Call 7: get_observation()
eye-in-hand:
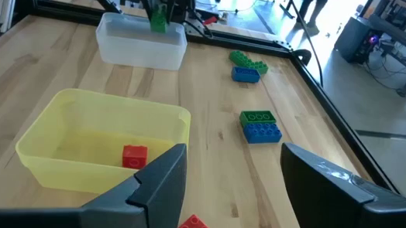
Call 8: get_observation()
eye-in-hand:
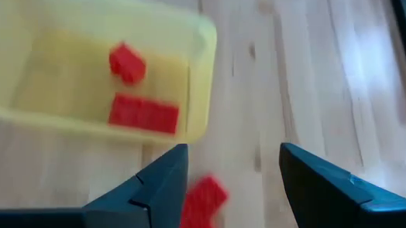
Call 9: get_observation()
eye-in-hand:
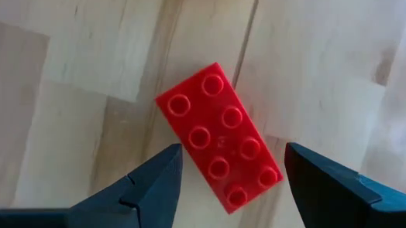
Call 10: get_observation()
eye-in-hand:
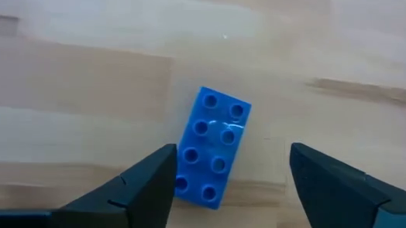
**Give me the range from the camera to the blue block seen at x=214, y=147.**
Close to 0.146 m.

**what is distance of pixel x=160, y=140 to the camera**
Estimated at 0.165 m.

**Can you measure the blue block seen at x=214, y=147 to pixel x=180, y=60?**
approx 0.066 m

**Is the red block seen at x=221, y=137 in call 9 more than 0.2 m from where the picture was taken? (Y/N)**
N

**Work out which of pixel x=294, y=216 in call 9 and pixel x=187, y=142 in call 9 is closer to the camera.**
Pixel x=187, y=142 in call 9.

